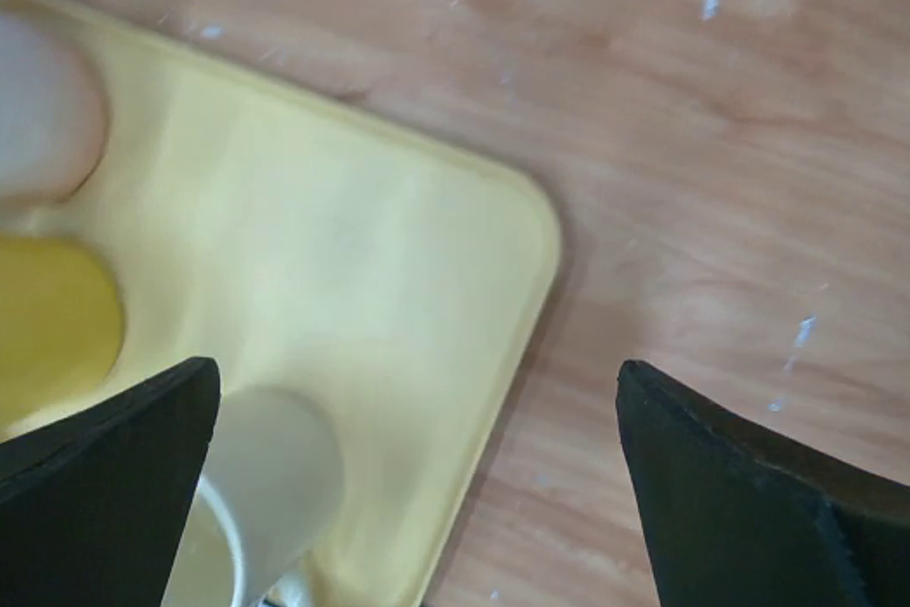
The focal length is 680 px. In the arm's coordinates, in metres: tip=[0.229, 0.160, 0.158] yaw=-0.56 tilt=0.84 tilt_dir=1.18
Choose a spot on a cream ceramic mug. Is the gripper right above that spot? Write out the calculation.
Cream ceramic mug: pixel (273, 476)
Where the gripper would land: (491, 319)
Error right in the image ≈ -0.076 m
Error up in the image ≈ -0.055 m
Image right, in the arm's axes = (cos(yaw), sin(yaw)) = (cos(-0.56), sin(-0.56)) = (0.847, -0.531)
Image up, in the arm's axes = (-sin(yaw), cos(yaw)) = (0.531, 0.847)
Move = error right × image right + error up × image up = -0.076 × (0.847, -0.531) + (-0.055) × (0.531, 0.847) = (-0.094, -0.006) m
New position = tip + move = (0.229, 0.160) + (-0.094, -0.006) = (0.135, 0.154) m
Length of the move = √((-0.094)² + (-0.006)²) = 0.094 m
Lined up (within 0.02 m)? 0.094 ≥ 0.02, so no
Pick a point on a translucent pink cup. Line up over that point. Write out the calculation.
Translucent pink cup: pixel (0, 106)
Where the gripper would land: (491, 319)
Error right in the image ≈ -0.181 m
Error up in the image ≈ 0.085 m
Image right, in the arm's axes = (cos(yaw), sin(yaw)) = (cos(-0.56), sin(-0.56)) = (0.847, -0.531)
Image up, in the arm's axes = (-sin(yaw), cos(yaw)) = (0.531, 0.847)
Move = error right × image right + error up × image up = -0.181 × (0.847, -0.531) + 0.085 × (0.531, 0.847) = (-0.108, 0.168) m
New position = tip + move = (0.229, 0.160) + (-0.108, 0.168) = (0.121, 0.328) m
Length of the move = √((-0.108)² + 0.168²) = 0.200 m
Lined up before moving (within 0.02 m)? 0.200 ≥ 0.02, so no
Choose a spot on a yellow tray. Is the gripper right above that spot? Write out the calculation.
Yellow tray: pixel (354, 262)
Where the gripper would land: (491, 319)
Error right in the image ≈ -0.062 m
Error up in the image ≈ 0.025 m
Image right, in the arm's axes = (cos(yaw), sin(yaw)) = (cos(-0.56), sin(-0.56)) = (0.847, -0.531)
Image up, in the arm's axes = (-sin(yaw), cos(yaw)) = (0.531, 0.847)
Move = error right × image right + error up × image up = -0.062 × (0.847, -0.531) + 0.025 × (0.531, 0.847) = (-0.039, 0.054) m
New position = tip + move = (0.229, 0.160) + (-0.039, 0.054) = (0.190, 0.214) m
Length of the move = √((-0.039)² + 0.054²) = 0.067 m
Lined up (within 0.02 m)? 0.067 ≥ 0.02, so no
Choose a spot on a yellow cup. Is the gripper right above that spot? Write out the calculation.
Yellow cup: pixel (7, 319)
Where the gripper would land: (491, 319)
Error right in the image ≈ -0.179 m
Error up in the image ≈ 0.003 m
Image right, in the arm's axes = (cos(yaw), sin(yaw)) = (cos(-0.56), sin(-0.56)) = (0.847, -0.531)
Image up, in the arm's axes = (-sin(yaw), cos(yaw)) = (0.531, 0.847)
Move = error right × image right + error up × image up = -0.179 × (0.847, -0.531) + 0.003 × (0.531, 0.847) = (-0.150, 0.098) m
New position = tip + move = (0.229, 0.160) + (-0.150, 0.098) = (0.079, 0.258) m
Length of the move = √((-0.150)² + 0.098²) = 0.179 m
Lined up (within 0.02 m)? 0.179 ≥ 0.02, so no
